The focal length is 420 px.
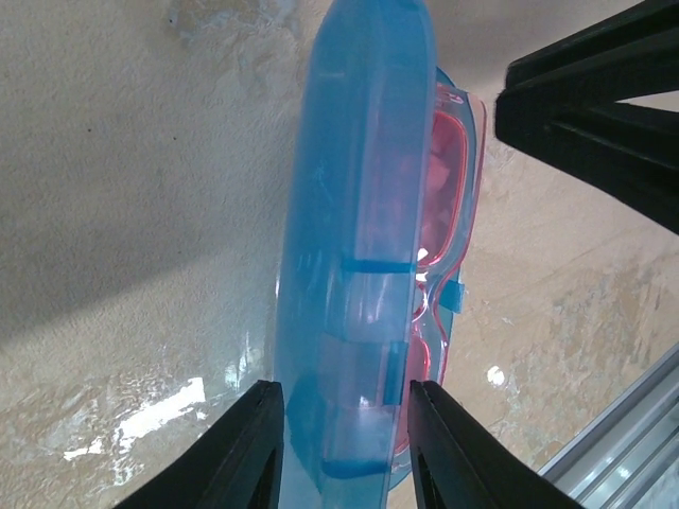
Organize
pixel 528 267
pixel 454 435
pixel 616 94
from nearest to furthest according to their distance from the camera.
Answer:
pixel 454 435
pixel 616 94
pixel 528 267

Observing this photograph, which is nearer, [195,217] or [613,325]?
[195,217]

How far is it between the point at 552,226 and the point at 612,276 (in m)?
0.070

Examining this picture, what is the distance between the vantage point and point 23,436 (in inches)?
4.75

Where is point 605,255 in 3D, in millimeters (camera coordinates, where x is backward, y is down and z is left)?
(-241, 0, -155)

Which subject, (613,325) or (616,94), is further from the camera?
(613,325)

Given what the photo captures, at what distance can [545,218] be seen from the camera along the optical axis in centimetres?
21.1

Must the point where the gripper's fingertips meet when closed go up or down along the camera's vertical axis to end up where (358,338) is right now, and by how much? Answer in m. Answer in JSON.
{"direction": "up", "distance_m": 0.017}

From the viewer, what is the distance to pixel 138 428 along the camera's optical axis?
0.136 m

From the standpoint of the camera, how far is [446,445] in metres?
0.070

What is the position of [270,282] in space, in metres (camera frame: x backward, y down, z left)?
(-0.148, 0.010, 0.025)

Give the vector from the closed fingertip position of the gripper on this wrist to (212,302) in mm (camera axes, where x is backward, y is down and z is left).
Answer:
(-45, -18, 45)

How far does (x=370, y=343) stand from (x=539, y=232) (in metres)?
0.160

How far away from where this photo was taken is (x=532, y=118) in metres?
0.117

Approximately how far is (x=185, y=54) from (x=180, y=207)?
4.6 centimetres

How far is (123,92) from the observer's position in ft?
0.386

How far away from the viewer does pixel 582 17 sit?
0.199m

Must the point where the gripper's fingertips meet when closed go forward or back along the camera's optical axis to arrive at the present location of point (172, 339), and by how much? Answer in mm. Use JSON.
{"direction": "forward", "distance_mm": 40}

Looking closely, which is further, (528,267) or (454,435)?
(528,267)

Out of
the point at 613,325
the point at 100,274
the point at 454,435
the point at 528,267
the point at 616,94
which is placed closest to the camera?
the point at 454,435

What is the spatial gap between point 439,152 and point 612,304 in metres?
0.205

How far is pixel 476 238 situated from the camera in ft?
0.627

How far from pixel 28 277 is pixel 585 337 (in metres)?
0.272

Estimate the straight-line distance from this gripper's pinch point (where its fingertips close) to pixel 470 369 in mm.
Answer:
128

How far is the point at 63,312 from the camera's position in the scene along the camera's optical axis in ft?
0.393

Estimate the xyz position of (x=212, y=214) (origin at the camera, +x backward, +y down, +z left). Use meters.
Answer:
(-0.135, -0.013, 0.042)

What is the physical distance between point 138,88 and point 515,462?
129mm
